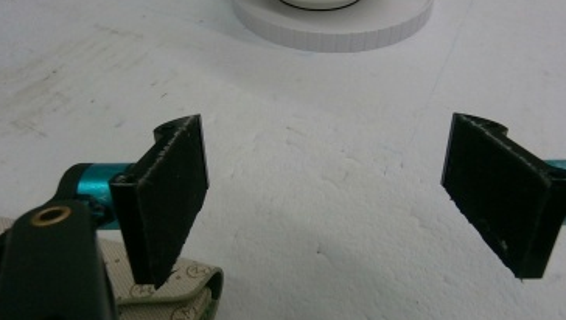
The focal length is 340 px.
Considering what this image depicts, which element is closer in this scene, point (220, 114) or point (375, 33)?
point (220, 114)

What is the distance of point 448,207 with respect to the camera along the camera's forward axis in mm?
156

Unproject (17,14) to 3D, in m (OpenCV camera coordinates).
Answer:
(-0.219, -0.120, 0.285)

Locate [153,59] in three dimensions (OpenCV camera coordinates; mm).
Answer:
(-89, -69, 235)

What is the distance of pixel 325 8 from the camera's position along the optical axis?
24.1 centimetres

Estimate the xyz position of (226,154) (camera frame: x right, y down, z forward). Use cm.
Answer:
(-3.0, -0.3, 18.0)

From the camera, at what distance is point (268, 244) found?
148 millimetres

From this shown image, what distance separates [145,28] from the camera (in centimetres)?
26.0

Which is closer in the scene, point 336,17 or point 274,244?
point 274,244

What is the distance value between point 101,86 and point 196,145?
0.150 m

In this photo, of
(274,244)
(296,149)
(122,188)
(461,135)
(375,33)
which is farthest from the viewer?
(375,33)

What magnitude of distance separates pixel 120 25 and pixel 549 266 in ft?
1.013

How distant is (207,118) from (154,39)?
98mm

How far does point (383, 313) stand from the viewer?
0.129 m

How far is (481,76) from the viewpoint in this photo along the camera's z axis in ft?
0.701

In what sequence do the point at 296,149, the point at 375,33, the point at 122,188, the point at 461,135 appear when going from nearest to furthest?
the point at 122,188, the point at 461,135, the point at 296,149, the point at 375,33

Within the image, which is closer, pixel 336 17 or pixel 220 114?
pixel 220 114

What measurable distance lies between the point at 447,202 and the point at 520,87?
10.9cm

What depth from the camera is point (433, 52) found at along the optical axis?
23.2 centimetres

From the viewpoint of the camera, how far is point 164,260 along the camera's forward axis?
0.269ft

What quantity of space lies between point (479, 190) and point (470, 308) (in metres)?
0.065

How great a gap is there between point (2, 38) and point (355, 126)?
27.4 cm

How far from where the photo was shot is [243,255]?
14.5 centimetres
